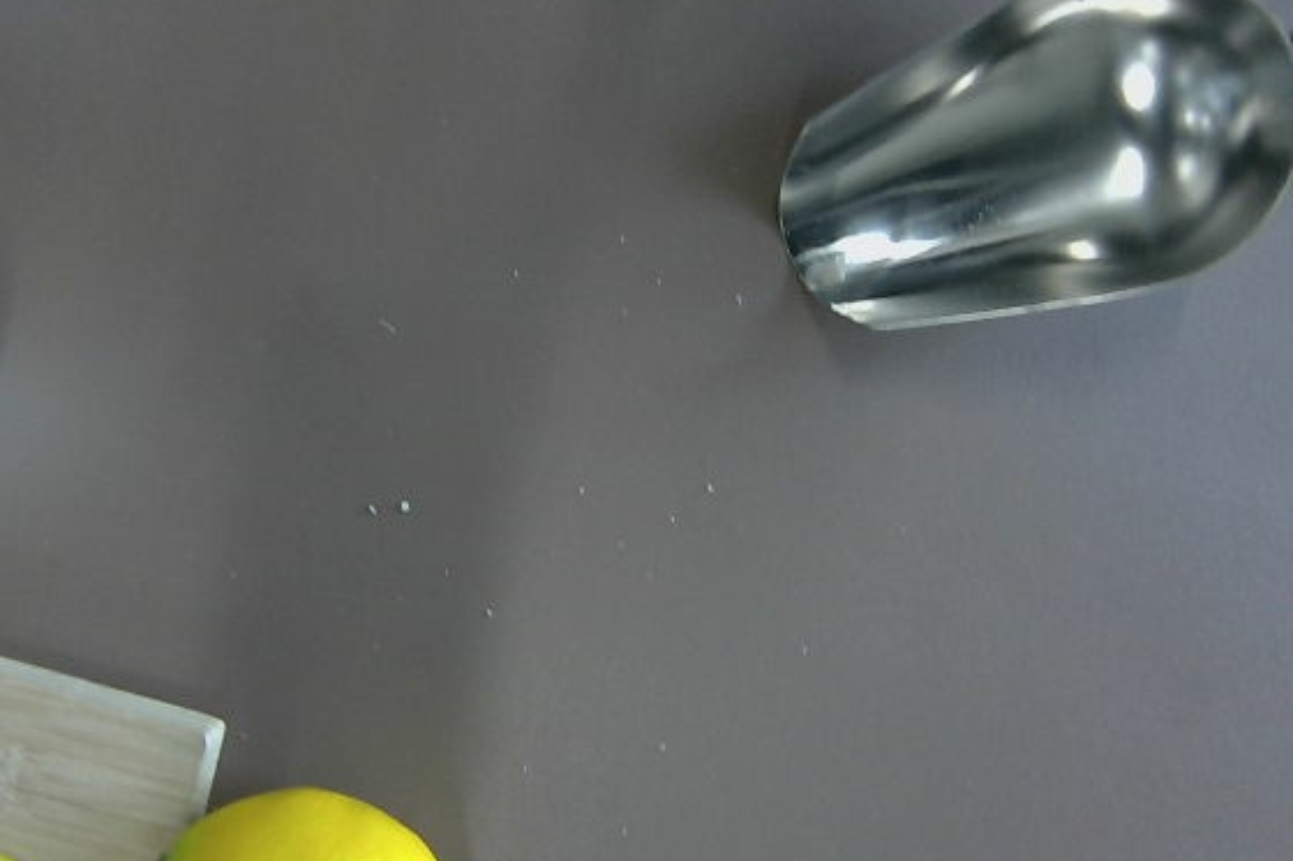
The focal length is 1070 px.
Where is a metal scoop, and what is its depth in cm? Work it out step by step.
Position in the image: (1079, 151)
Edges: (992, 15), (1094, 302)
Apparent span = sqrt((1094 - 992)^2 + (302 - 15)^2) = 305 px
Real span: about 9.4 cm
Distance from the camera = focal length * real span / apparent span = 1070 * 9.4 / 305 = 33.0 cm
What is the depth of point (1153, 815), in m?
0.354
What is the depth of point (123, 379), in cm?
36.5
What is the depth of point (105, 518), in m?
0.365
